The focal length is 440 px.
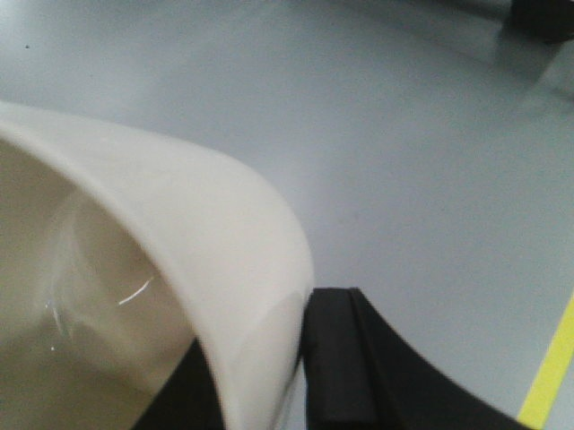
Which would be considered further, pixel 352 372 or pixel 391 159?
pixel 391 159

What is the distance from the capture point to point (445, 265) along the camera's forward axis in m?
1.206

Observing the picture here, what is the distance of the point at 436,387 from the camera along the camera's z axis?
75mm

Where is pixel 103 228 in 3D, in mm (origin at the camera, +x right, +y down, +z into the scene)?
(-71, 12, 175)

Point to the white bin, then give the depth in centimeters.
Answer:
(180, 225), 9.8 centimeters

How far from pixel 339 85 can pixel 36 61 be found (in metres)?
1.159

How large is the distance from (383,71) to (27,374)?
1731mm

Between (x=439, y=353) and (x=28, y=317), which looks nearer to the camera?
(x=28, y=317)

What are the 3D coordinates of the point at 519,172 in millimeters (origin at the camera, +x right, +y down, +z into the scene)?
(751, -84, 1419)

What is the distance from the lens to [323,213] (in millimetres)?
1303

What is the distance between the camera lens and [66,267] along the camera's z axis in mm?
177

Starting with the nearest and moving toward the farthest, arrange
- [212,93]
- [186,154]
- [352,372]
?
[352,372] → [186,154] → [212,93]

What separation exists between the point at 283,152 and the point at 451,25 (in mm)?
1065

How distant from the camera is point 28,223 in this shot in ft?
0.526

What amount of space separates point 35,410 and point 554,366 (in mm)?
1194

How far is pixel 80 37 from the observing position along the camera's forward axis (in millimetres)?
1813

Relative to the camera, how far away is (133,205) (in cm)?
8.8

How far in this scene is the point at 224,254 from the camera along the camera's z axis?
0.102 m
